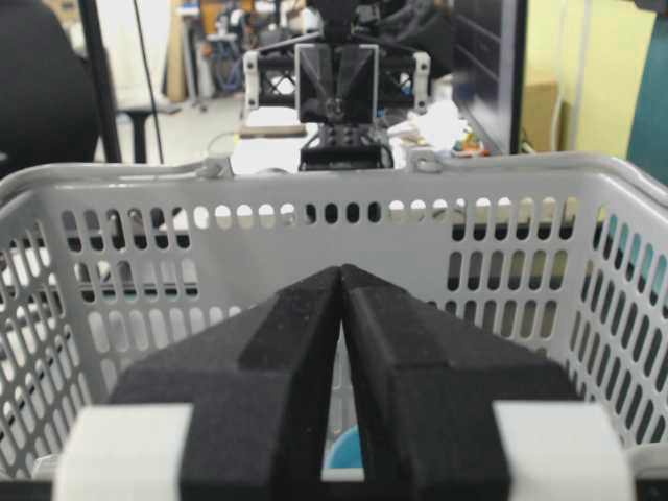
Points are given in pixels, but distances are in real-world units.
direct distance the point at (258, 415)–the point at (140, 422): 1.4 centimetres
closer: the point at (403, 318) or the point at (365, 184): The point at (403, 318)
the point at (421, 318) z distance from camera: 11.0 centimetres
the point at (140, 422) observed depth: 8.1 centimetres
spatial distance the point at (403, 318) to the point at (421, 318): 0.3 centimetres
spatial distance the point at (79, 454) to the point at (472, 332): 5.8 centimetres
